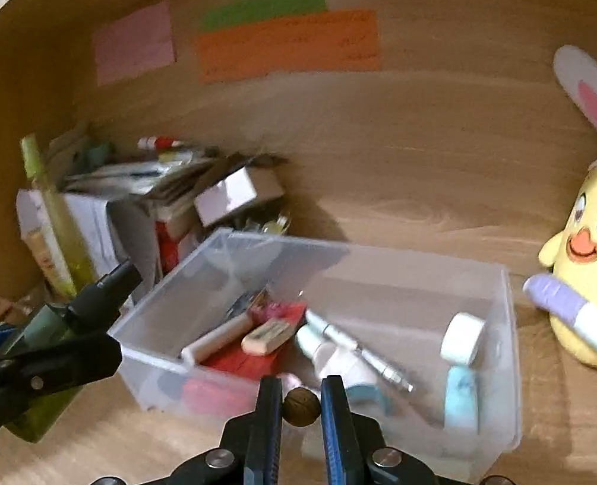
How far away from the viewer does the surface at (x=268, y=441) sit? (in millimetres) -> Around 78 millimetres.
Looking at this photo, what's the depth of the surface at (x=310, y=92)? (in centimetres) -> That's 36.5 centimetres.
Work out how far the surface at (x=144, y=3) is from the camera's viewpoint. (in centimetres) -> About 36.6 centimetres.
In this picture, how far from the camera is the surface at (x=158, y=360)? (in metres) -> The camera is 0.202 metres from the surface at (x=158, y=360).
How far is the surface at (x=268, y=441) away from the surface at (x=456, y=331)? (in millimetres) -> Roughly 217 millimetres.
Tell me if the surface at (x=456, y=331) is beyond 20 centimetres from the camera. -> Yes.
